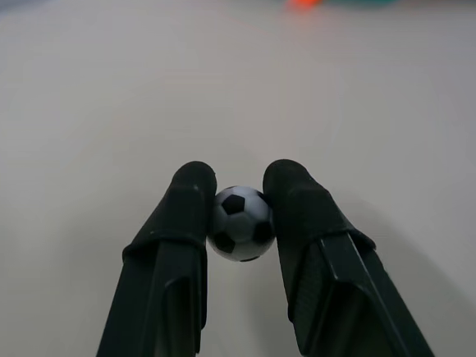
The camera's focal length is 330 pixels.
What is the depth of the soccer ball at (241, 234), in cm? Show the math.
Real size ≈ 2.0 cm
Opposite edges: (241, 186), (241, 261)
Size in pixels = 261 - 186 = 75 px
Distance = focal length × real size / size in pixels = 330 × 2.0 / 75 = 8.8 cm
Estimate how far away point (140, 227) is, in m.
0.073
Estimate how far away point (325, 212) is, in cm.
6.7
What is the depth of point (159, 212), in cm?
6.9
